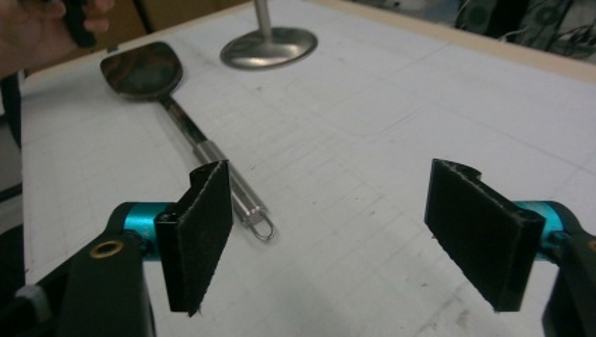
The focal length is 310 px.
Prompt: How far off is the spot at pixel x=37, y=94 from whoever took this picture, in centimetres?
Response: ~44.4 centimetres

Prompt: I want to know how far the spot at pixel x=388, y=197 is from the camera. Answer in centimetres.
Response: ~23.2 centimetres

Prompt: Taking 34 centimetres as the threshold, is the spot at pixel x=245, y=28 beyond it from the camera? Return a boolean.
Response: true

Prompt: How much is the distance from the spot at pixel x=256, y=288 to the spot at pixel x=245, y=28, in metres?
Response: ~0.471 metres

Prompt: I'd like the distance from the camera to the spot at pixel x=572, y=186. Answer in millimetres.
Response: ~220 millimetres

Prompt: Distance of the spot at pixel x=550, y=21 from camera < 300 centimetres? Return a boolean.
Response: true

